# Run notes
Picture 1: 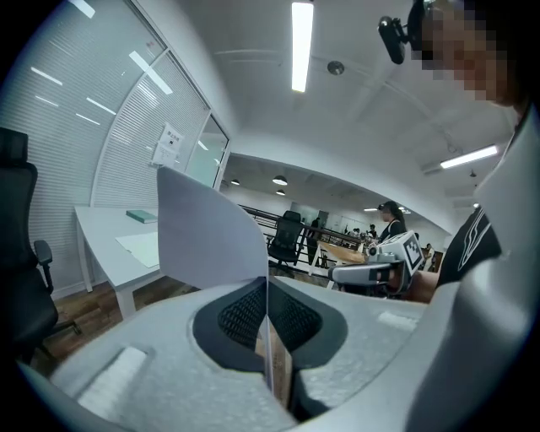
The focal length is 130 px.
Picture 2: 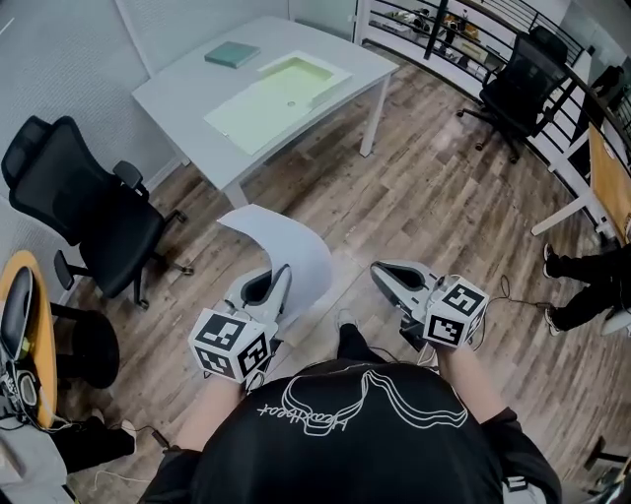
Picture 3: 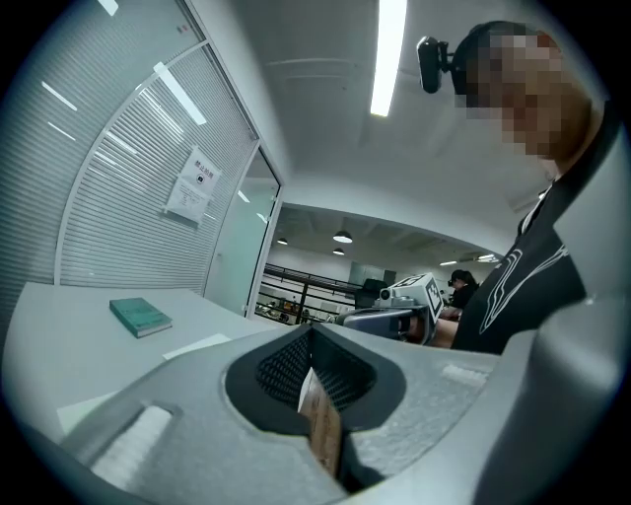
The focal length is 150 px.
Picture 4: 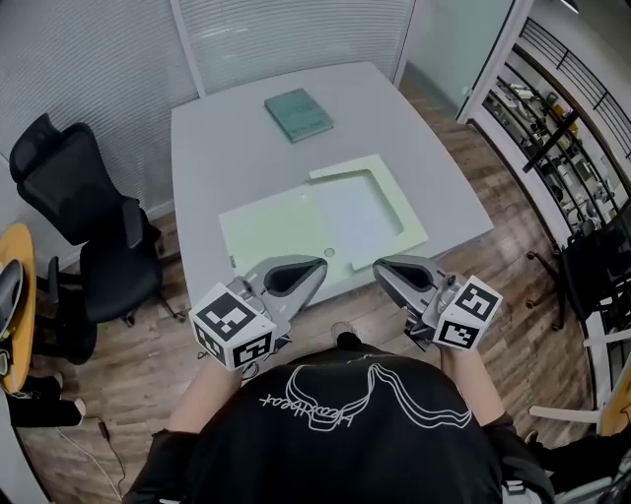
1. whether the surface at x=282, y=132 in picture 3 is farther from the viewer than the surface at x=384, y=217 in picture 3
No
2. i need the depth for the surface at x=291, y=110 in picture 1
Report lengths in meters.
2.56 metres
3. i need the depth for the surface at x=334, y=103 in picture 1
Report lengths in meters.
2.27 metres
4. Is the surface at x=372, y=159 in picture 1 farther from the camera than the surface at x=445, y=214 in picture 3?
Yes
